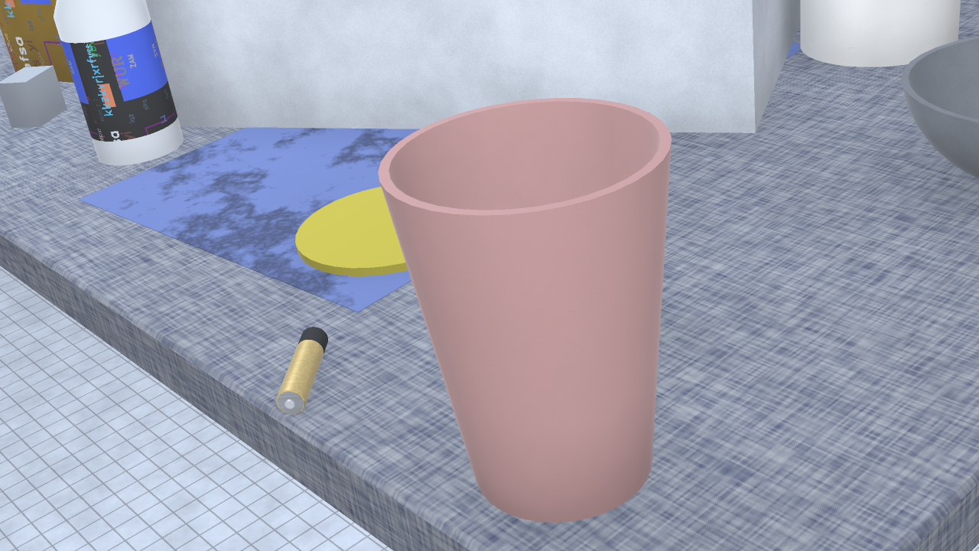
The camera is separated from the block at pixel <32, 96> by 737 millimetres.
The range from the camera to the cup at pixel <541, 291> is 292 millimetres.
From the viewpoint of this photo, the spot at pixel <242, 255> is 531 millimetres away.
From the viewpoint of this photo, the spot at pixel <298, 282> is 499 millimetres away.
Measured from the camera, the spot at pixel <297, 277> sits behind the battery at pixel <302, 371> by 89 millimetres.
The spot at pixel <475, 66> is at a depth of 615 millimetres.
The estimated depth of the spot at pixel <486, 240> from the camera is 285 millimetres.
